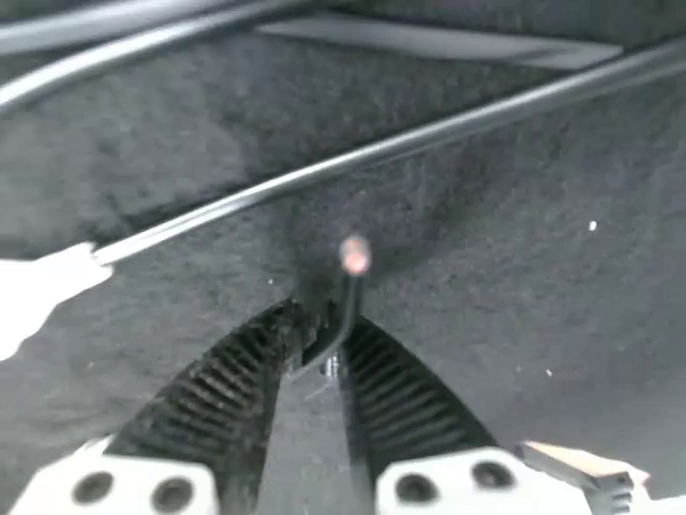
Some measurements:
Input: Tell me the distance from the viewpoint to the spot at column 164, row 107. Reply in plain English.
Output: The spot at column 164, row 107 sits 3.5 inches from the camera.
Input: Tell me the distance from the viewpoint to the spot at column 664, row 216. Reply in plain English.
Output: The spot at column 664, row 216 sits 4.6 inches from the camera.
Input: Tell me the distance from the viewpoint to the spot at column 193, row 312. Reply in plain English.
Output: The spot at column 193, row 312 sits 4.9 inches from the camera.
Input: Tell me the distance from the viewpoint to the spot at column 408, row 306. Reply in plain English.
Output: The spot at column 408, row 306 sits 5.1 inches from the camera.
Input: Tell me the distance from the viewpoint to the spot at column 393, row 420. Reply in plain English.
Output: The spot at column 393, row 420 sits 3.7 inches from the camera.
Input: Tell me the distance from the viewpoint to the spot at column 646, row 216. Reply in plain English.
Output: The spot at column 646, row 216 sits 4.5 inches from the camera.
